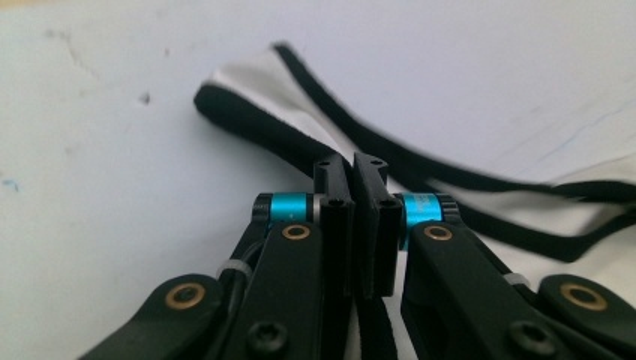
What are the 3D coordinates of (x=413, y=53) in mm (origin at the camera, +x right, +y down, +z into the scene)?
(52, -69, 176)

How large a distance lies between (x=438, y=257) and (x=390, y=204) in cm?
2.0

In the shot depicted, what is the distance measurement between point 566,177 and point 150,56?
0.201m

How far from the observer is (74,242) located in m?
0.110

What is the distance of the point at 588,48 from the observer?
19.4 cm

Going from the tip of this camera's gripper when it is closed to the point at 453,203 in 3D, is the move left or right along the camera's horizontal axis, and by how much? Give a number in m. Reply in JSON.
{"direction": "right", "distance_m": 0.027}

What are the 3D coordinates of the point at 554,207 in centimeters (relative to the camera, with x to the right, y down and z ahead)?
(9.8, 1.1, 13.4)

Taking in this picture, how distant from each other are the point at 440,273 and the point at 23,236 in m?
0.133

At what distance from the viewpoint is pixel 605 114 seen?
16.5 cm

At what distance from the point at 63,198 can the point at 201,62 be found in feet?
0.278

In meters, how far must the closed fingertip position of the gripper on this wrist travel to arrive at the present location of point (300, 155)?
0.020

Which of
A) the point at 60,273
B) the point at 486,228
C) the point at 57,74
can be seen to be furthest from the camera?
the point at 57,74

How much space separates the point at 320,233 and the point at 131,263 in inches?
2.92

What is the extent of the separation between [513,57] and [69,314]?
0.233 meters

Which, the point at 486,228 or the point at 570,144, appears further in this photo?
the point at 570,144

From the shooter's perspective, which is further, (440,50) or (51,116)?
(440,50)

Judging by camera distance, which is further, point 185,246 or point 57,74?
point 57,74

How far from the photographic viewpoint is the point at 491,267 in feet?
0.204

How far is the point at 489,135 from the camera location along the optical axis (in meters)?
0.151

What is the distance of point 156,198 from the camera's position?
12.1cm

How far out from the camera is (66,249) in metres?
0.109

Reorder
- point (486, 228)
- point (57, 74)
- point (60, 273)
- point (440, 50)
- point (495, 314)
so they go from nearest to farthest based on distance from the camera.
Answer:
point (495, 314), point (60, 273), point (486, 228), point (57, 74), point (440, 50)

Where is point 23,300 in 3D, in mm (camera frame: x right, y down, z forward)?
(-91, 37, 100)

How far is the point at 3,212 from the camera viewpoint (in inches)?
4.47

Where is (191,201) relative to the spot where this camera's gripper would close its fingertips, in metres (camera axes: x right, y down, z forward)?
(-0.057, 0.006, 0.010)

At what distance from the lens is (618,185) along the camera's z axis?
142mm

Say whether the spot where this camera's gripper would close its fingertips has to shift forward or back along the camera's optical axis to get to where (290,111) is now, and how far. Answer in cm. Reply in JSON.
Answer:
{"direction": "forward", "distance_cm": 2.2}
